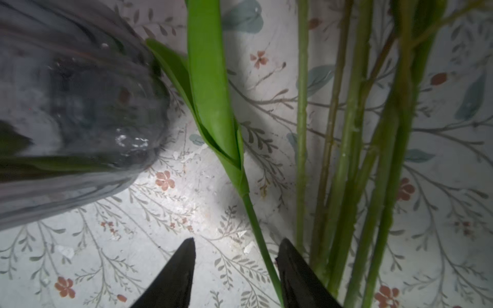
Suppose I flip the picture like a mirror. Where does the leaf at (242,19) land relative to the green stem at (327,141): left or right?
Right
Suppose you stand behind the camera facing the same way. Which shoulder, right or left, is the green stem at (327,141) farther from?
Left
